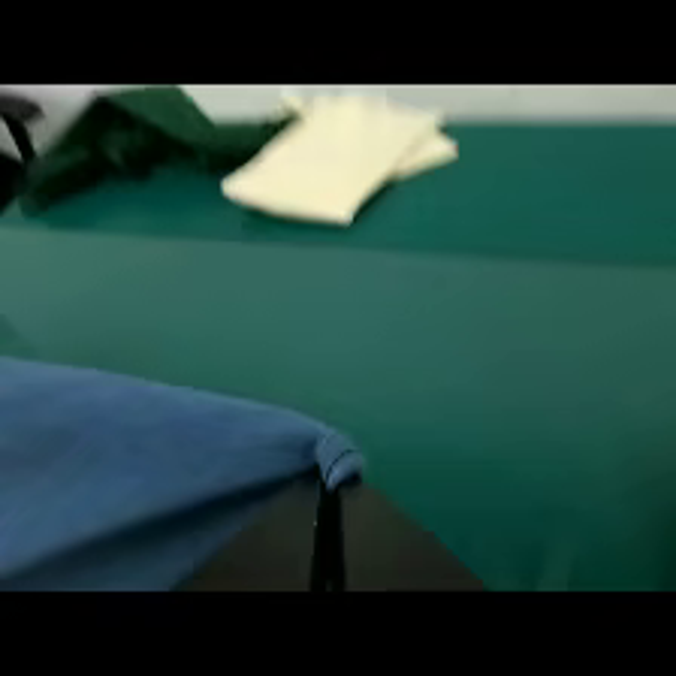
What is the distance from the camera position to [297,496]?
0.477 feet

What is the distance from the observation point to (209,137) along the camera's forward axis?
0.86m

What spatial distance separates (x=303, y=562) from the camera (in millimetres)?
119

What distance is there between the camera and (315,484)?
15.3 centimetres

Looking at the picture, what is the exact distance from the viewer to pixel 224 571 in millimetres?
110
